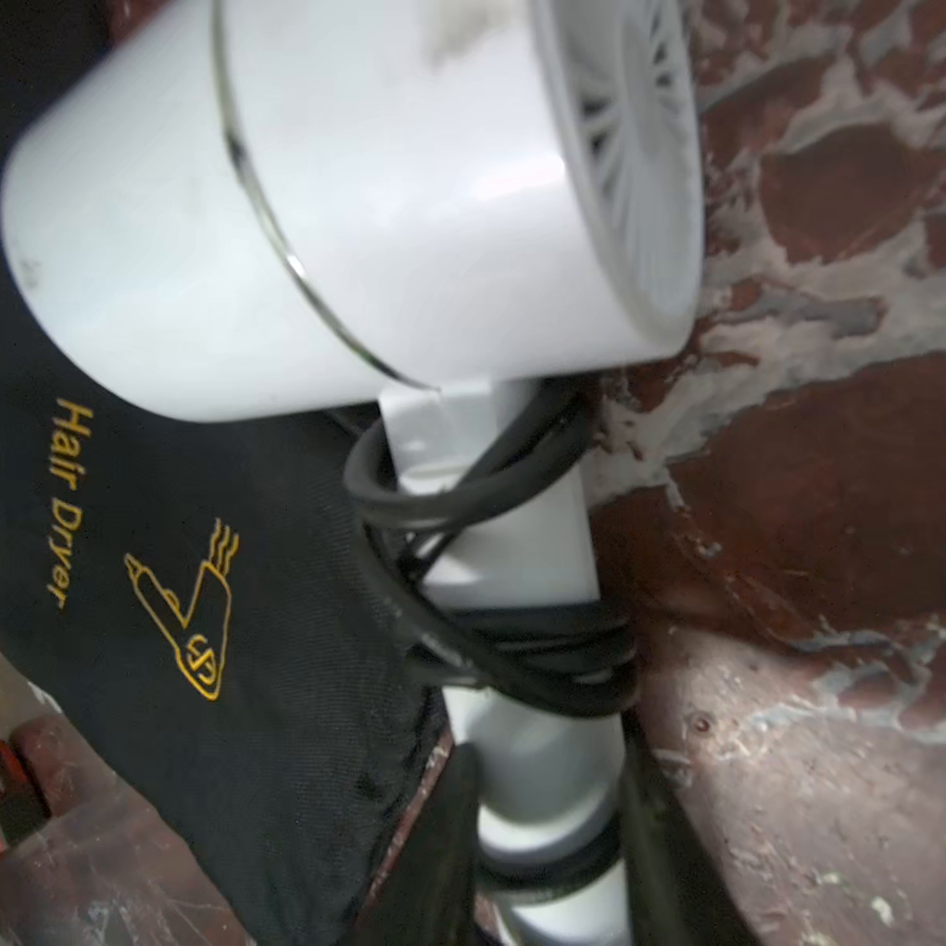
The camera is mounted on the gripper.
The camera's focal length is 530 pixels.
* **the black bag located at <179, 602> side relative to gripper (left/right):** Left
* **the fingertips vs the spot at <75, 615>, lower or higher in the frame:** Lower
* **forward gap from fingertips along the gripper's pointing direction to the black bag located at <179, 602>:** 0.10 m
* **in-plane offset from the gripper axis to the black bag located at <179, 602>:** 0.14 m left, 0.05 m down
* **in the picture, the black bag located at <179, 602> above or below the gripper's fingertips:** Above
